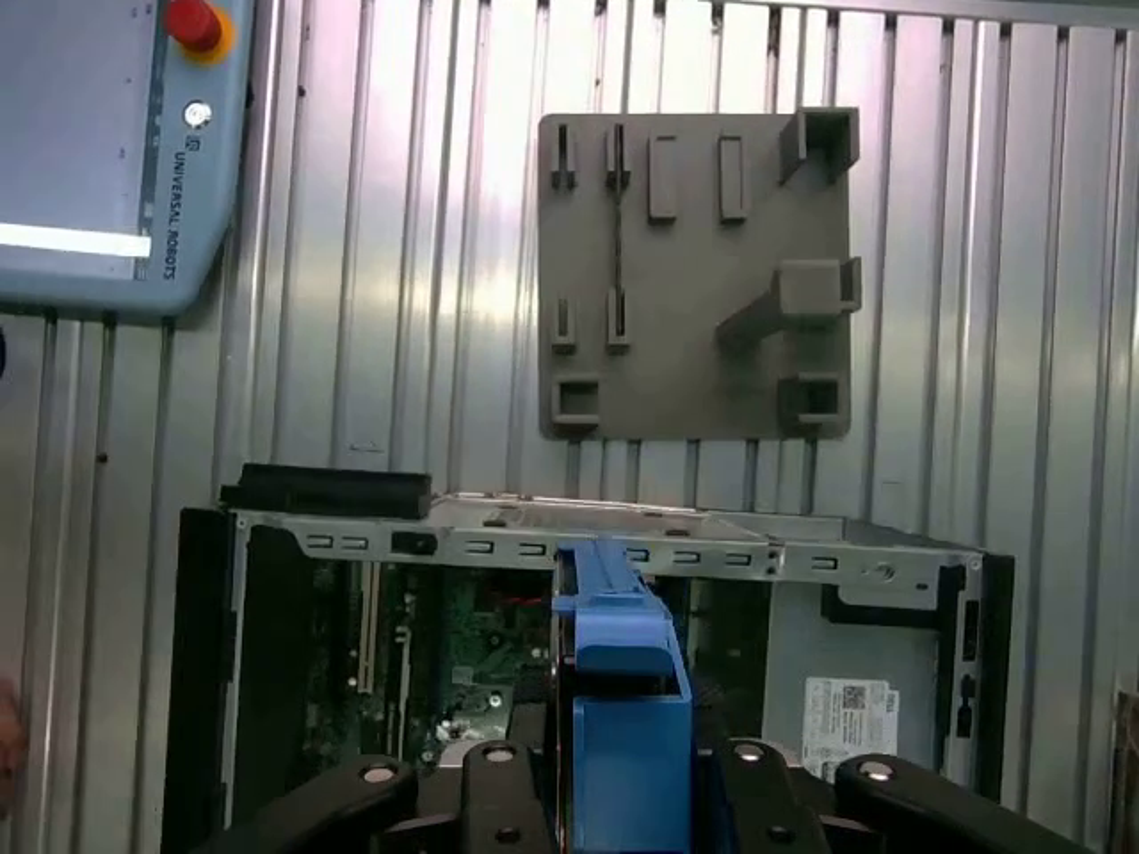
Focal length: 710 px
Query: Is the grey slotted fixture plate at 702,276 thinner than 40 centimetres in width?
A) No
B) Yes
Result: B
Query: The grey slotted fixture plate at 702,276: which way does the red stop button have to move to get there, right or left?
A) right
B) left
Result: A
Query: If someone slid the red stop button over to the grey slotted fixture plate at 702,276, would it travel up or down in the frame?
A) down
B) up
Result: A
